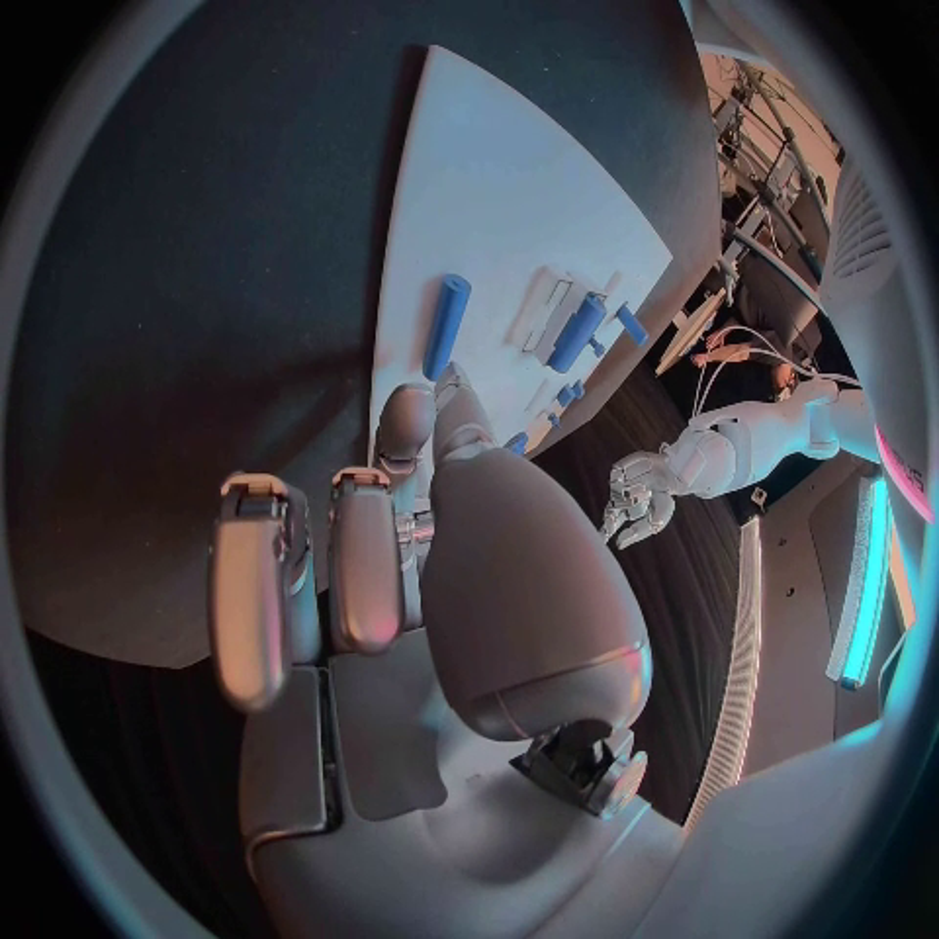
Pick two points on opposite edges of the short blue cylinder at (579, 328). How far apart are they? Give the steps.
Physical span ≈ 6.1 cm
Edge pixels: (553, 369), (600, 299)
Apparent span = √((600 − 553)² + (369 − 299)²) = 84 px
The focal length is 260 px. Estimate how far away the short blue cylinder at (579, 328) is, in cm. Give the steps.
Depth = focal length × physical span ÷ apparent span = 260 × 6.1 ÷ 84 = 18.9 cm
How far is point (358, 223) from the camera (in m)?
0.08
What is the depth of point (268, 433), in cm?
11.3
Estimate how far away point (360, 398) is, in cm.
14.2
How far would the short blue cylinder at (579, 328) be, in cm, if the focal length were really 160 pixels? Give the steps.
Depth = focal length × physical span ÷ apparent span = 160 × 6.1 ÷ 84 = 11.6 cm
